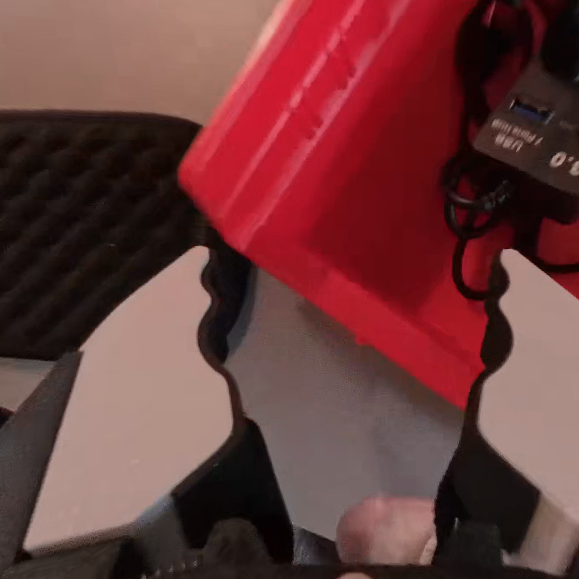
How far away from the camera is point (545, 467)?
0.211 feet

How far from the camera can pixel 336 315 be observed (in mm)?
181

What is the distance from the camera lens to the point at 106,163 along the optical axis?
0.24 meters

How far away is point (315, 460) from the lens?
23.3cm

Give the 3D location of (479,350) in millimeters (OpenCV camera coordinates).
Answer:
(92, 29, 213)

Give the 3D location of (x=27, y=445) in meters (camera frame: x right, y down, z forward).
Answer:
(-0.038, 0.023, 0.078)

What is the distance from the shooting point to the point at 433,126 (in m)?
0.22

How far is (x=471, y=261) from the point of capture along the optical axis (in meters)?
0.22

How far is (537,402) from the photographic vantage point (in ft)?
0.24

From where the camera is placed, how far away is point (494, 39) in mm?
202

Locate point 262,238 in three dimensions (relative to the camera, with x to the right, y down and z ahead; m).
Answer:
(-0.008, -0.020, 0.186)

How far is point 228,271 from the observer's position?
0.23 metres
